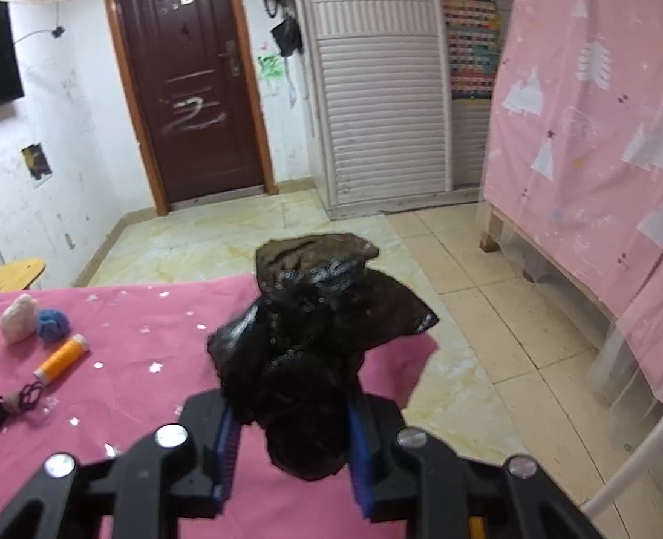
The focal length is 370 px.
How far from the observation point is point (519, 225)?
1.373 meters

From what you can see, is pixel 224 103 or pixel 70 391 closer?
pixel 70 391

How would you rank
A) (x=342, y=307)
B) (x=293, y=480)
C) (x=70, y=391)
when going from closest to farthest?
(x=342, y=307), (x=293, y=480), (x=70, y=391)

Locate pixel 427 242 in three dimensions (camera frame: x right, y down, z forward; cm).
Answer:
(49.3, -13.6, 185.7)

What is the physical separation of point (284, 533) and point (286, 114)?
2525 mm

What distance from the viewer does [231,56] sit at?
2145 mm

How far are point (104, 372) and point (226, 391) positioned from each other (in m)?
0.218

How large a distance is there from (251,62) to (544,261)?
2.051 meters

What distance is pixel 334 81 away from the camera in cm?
174.5

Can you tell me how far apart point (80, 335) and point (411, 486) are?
0.307 meters

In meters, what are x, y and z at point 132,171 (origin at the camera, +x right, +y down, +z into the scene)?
(-1.412, -0.723, 2.347)

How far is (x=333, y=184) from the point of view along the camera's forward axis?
2.056m

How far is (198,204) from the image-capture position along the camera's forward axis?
261.0 cm

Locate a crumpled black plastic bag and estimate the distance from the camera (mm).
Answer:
[314, 346], 98 mm

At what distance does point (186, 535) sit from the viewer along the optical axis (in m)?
0.143

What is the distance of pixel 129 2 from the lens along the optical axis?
175.2 centimetres

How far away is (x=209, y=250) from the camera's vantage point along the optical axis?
2.029m

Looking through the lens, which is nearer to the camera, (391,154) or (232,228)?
(391,154)
